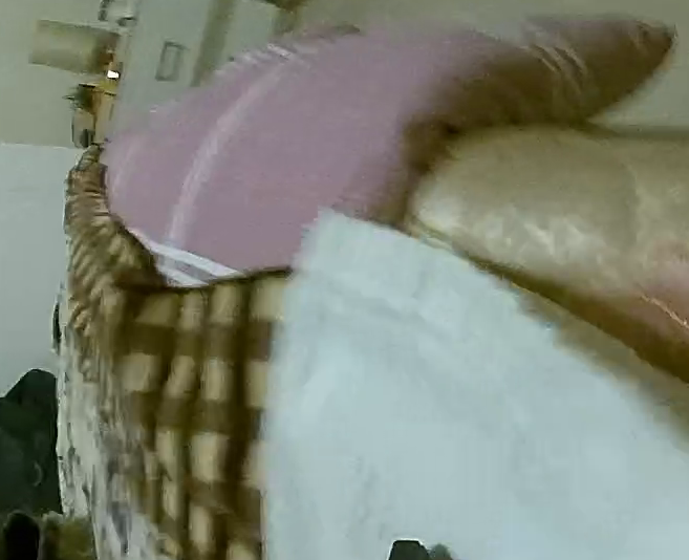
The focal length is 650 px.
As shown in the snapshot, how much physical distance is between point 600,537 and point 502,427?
0.03 metres

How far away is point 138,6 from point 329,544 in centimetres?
180.0

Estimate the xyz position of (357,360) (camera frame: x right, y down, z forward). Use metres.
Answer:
(0.003, 0.019, 0.156)

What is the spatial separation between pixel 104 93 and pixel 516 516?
1871 millimetres

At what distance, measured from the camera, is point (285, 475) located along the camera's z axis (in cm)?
17.8

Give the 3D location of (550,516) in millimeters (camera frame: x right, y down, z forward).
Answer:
(33, 39, 97)

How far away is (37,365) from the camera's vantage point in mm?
1835

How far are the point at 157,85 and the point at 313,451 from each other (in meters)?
1.74

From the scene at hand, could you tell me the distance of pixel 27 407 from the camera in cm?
175.3

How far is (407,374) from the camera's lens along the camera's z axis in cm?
14.0

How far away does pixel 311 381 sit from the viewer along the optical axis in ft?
0.57

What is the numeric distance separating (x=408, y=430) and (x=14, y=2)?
6.932 ft

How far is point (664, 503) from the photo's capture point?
7.7cm

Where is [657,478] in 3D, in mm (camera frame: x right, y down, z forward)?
(43, 27, 79)

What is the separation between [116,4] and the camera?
1.78 metres

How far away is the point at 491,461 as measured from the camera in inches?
4.47

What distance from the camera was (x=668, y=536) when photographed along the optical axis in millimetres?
75

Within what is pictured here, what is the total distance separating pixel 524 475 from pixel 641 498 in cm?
2.6
